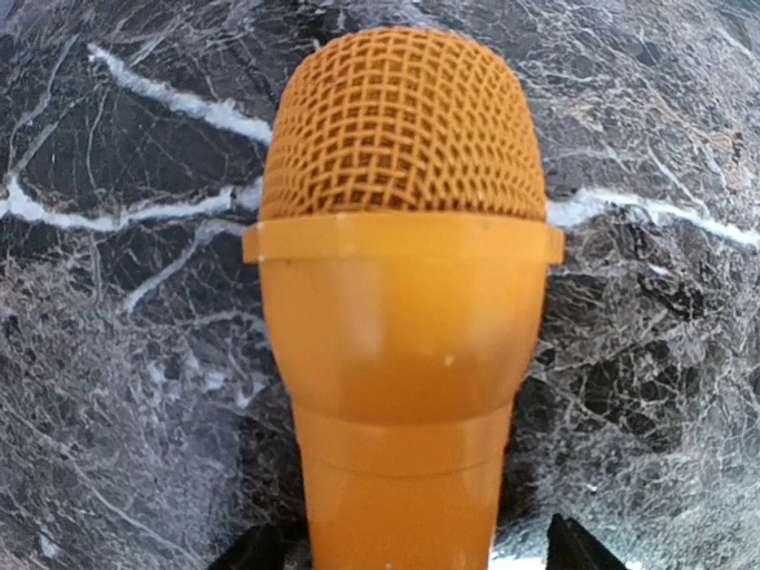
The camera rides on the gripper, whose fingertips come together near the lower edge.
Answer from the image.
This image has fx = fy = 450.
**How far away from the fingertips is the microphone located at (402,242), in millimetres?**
Looks like 75 mm.

